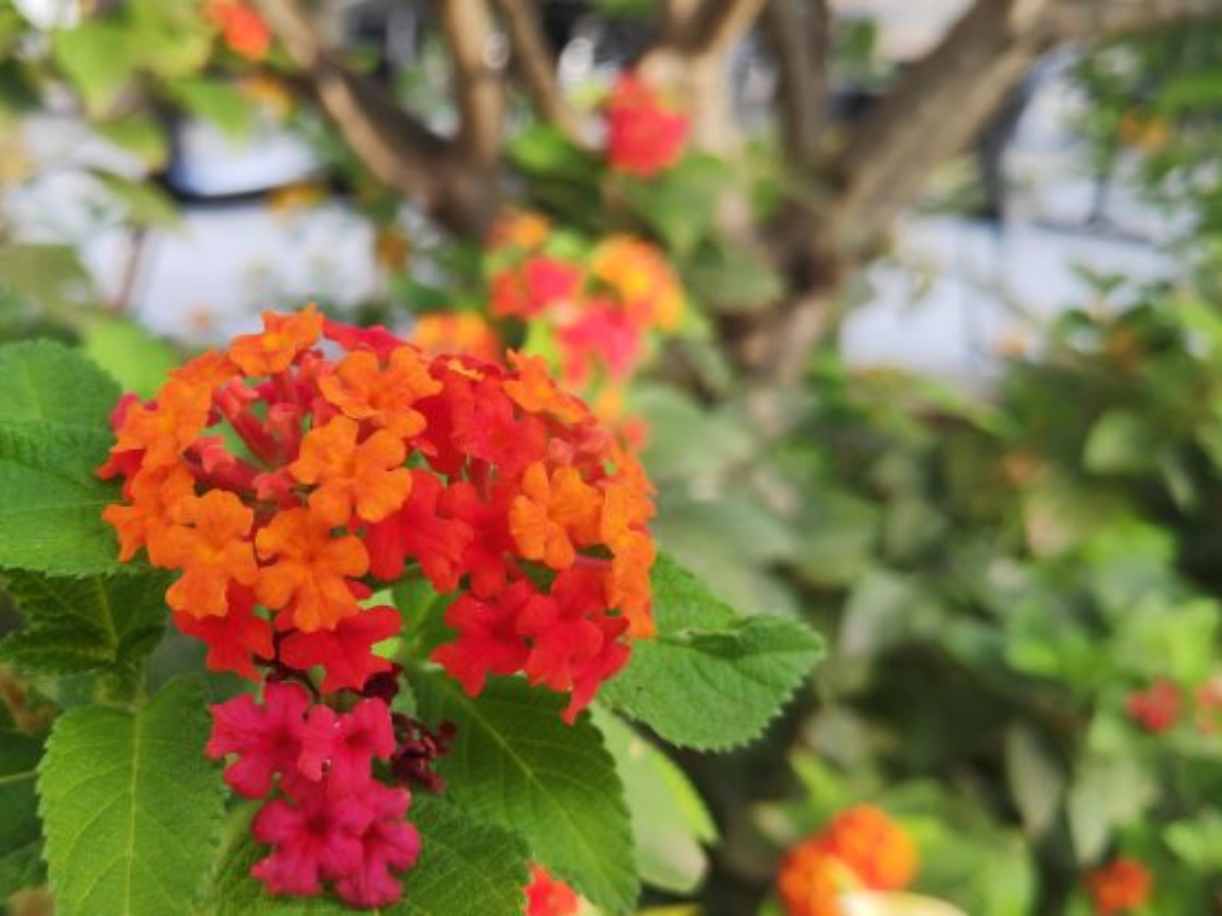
**From this photo, how wide is the lantana flower cluster at (359,520), in mm?**
43 mm

**How long would the magenta pink flower head be if I held it up to a ruler, in mm?**
19 mm

**How wide is the magenta pink flower head from the gripper's point of view, in mm?**
13 mm

**Say the depth of the lantana flower cluster at (359,520). (Unit: mm)**
124 mm

